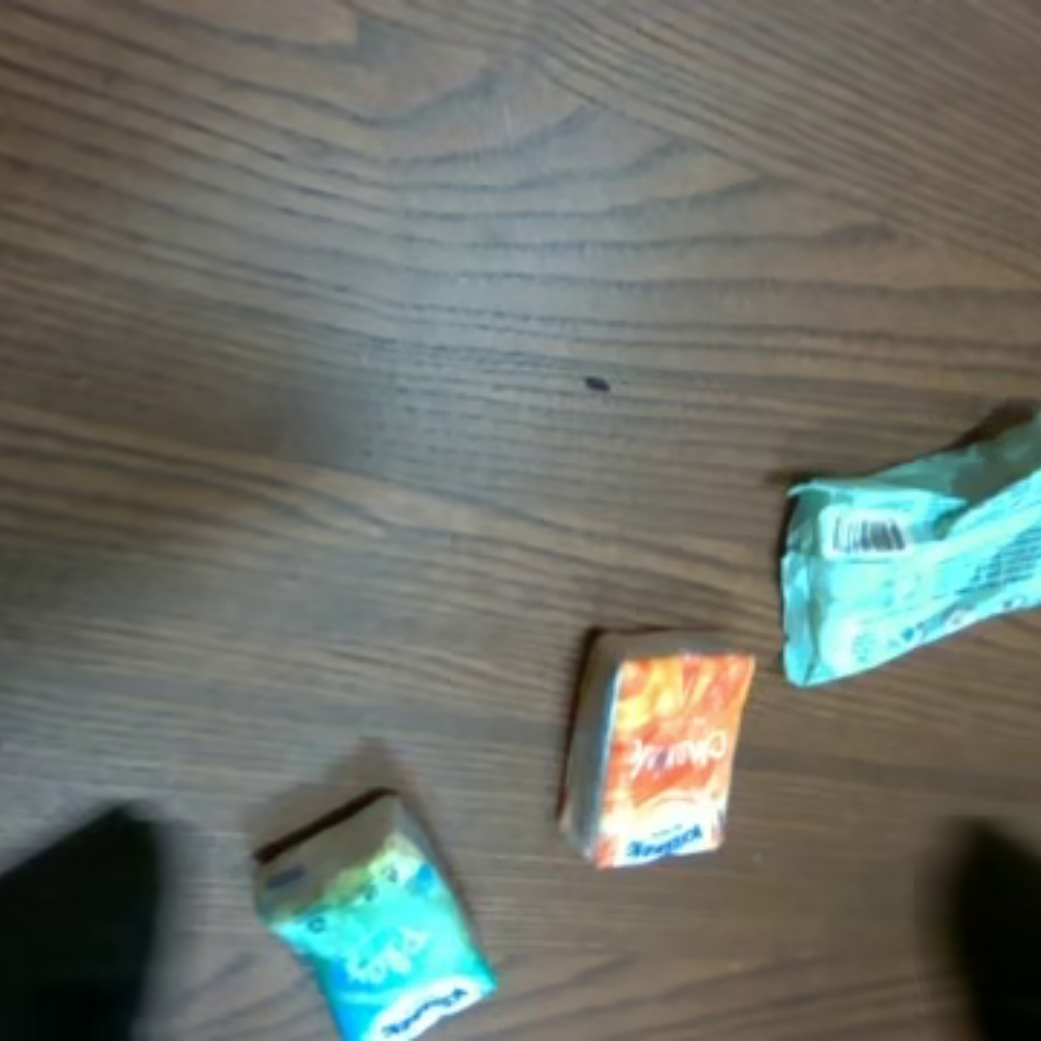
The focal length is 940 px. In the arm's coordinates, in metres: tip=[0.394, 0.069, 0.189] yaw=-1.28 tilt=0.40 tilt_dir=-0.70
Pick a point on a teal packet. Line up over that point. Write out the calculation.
Teal packet: pixel (938, 545)
Spot straight below the gripper: (321, 486)
Gap right in the picture ≈ 0.200 m
Gap up in the picture ≈ -0.026 m
Picture right, in the arm's axes = (cos(yaw), sin(yaw)) = (cos(-1.28), sin(-1.28)) = (0.287, -0.958)
Picture up, in the arm's axes = (-sin(yaw), cos(yaw)) = (0.958, 0.287)
Move = gap right × picture right + gap up × picture up = 0.200 × (0.287, -0.958) + (-0.026) × (0.958, 0.287) = (0.032, -0.199) m
New position = tip + move = (0.394, 0.069) + (0.032, -0.199) = (0.426, -0.130) m
Length of the move = √(0.032² + (-0.199)²) = 0.202 m
Already lined up (within 0.02 m)? 0.202 ≥ 0.02, so no
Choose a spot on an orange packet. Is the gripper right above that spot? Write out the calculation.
Orange packet: pixel (663, 678)
Spot straight below the gripper: (321, 486)
Gap right in the picture ≈ 0.101 m
Gap up in the picture ≈ -0.064 m
Picture right, in the arm's axes = (cos(yaw), sin(yaw)) = (cos(-1.28), sin(-1.28)) = (0.287, -0.958)
Picture up, in the arm's axes = (-sin(yaw), cos(yaw)) = (0.958, 0.287)
Move = gap right × picture right + gap up × picture up = 0.101 × (0.287, -0.958) + (-0.064) × (0.958, 0.287) = (-0.032, -0.115) m
New position = tip + move = (0.394, 0.069) + (-0.032, -0.115) = (0.362, -0.046) m
Length of the move = √((-0.032)² + (-0.115)²) = 0.119 m
Lined up (within 0.02 m)? 0.119 ≥ 0.02, so no
